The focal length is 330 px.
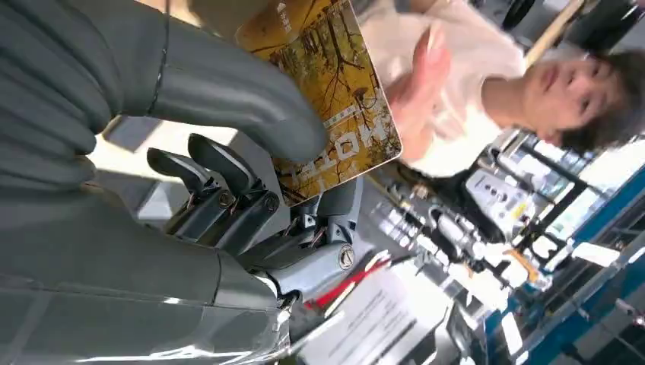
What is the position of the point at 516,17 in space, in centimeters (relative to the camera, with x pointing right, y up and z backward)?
(152.1, 131.9, -256.5)

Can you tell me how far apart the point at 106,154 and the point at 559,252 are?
204.9cm

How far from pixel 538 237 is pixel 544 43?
1.616 metres

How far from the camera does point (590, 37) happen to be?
243.4 cm

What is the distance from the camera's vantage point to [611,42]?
2.370 metres

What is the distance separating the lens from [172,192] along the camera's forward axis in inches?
65.32

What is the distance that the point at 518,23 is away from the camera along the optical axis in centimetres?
262.6

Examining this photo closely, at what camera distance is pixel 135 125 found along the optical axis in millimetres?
466

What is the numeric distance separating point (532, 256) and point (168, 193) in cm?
197.1

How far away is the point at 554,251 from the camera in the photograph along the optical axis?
5.721ft

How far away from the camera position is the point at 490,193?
1864 millimetres

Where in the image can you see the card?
(335, 99)

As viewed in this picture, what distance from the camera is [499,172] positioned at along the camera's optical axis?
2012 millimetres

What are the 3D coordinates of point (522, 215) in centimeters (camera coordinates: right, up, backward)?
(111.1, -16.9, -181.6)
